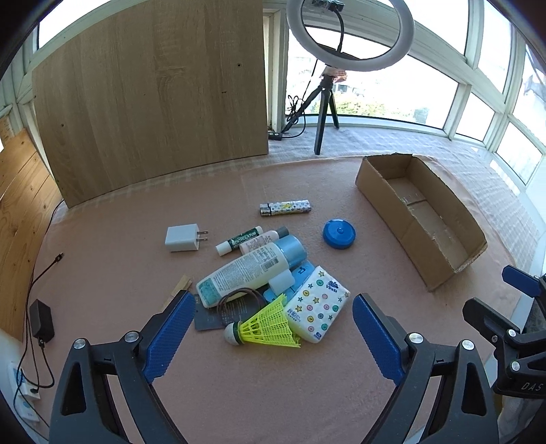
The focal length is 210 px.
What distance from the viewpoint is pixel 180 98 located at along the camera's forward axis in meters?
0.31

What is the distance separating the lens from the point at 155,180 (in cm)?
39.7

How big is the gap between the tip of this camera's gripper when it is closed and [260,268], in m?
0.12

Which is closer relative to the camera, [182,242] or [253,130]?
[182,242]

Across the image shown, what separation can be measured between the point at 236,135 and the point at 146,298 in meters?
0.35

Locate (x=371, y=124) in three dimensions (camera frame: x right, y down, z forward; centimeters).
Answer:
(32.9, -36.9, 59.0)

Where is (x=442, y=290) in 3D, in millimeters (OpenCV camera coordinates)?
(273, 93, 249)

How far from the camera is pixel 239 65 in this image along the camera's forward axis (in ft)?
0.99

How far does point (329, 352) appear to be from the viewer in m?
0.21

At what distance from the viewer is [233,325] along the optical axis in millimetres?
209

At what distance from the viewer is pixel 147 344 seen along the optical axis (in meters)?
0.06

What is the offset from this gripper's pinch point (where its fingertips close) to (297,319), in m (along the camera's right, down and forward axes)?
(0.024, 0.055, 0.075)

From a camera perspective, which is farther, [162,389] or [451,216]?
[451,216]

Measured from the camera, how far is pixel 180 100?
316mm

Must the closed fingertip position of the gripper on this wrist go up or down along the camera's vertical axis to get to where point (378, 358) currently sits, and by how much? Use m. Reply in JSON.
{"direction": "down", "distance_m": 0.019}

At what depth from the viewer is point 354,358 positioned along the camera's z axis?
0.667ft

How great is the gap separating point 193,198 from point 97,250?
21.4 centimetres

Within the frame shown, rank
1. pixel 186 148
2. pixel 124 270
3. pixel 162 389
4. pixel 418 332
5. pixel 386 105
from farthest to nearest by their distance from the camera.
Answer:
pixel 386 105, pixel 186 148, pixel 124 270, pixel 418 332, pixel 162 389

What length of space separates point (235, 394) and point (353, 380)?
0.442 ft

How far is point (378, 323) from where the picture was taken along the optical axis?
77mm

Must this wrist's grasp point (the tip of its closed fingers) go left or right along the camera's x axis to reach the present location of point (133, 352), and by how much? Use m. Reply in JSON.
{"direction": "left", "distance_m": 0.052}

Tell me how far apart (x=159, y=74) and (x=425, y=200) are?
0.60 metres

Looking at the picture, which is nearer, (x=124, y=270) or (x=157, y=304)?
(x=157, y=304)

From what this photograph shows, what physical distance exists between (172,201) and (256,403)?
0.35 meters

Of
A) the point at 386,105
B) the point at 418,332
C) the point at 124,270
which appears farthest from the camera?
the point at 386,105

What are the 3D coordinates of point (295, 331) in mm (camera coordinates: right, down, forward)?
(23, 107, 209)

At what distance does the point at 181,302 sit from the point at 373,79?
773 millimetres
